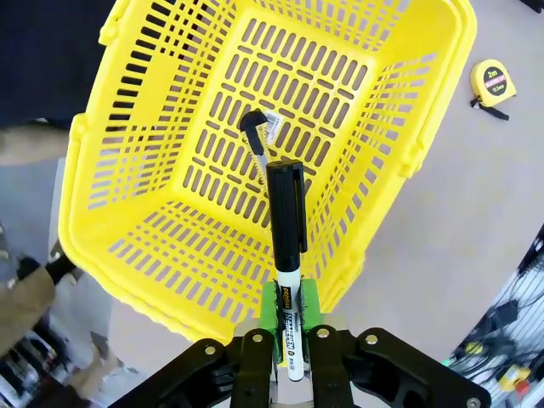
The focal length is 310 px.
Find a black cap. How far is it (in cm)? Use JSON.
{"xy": [284, 174], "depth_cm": 12.2}
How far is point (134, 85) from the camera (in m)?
0.251
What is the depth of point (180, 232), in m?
0.359
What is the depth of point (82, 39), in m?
0.298
